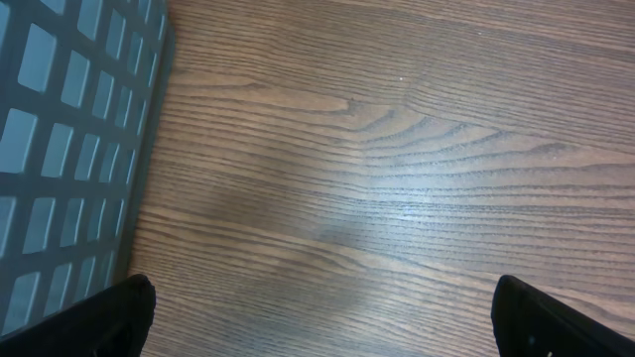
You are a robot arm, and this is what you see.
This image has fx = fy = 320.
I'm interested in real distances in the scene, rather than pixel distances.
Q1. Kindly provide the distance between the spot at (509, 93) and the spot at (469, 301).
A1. 18.2 cm.

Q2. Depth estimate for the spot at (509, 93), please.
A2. 28.0 cm.

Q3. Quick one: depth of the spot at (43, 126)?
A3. 14.6 cm.

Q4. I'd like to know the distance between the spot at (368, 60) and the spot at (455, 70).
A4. 7.8 cm.

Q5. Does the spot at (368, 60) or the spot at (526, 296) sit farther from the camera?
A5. The spot at (368, 60).

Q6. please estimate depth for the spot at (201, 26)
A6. 29.3 cm.

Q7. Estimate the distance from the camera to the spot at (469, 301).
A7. 26.3 cm.

